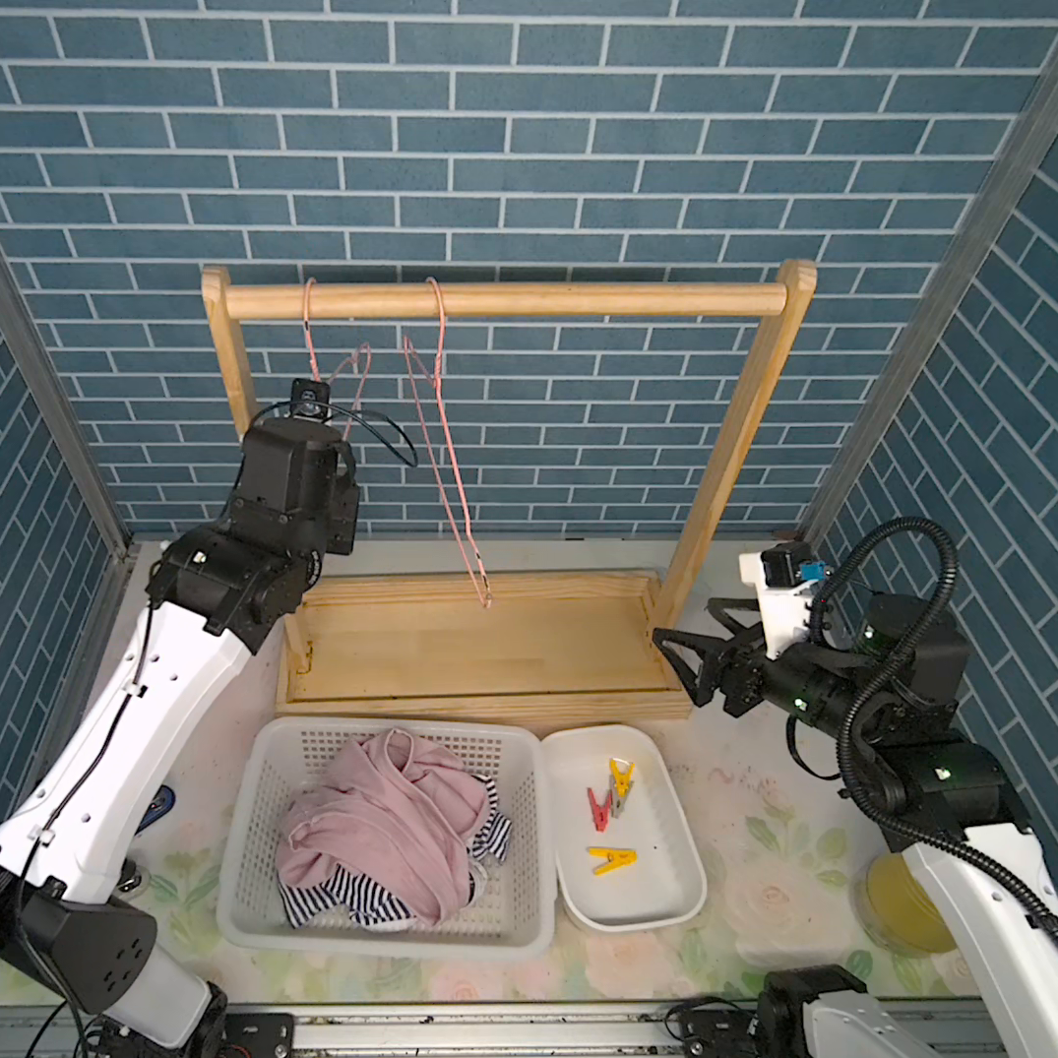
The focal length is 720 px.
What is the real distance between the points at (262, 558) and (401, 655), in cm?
61.4
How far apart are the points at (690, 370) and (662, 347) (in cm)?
6.0
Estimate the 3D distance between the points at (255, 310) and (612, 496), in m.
0.734
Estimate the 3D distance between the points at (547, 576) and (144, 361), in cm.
65.8
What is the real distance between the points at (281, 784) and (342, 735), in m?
0.100
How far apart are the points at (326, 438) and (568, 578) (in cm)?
66.4
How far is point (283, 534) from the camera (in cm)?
51.2
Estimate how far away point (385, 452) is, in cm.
50.9
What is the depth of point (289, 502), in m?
0.509
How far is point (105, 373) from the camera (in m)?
1.029
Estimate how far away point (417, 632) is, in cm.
110.1
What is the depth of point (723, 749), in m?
0.989
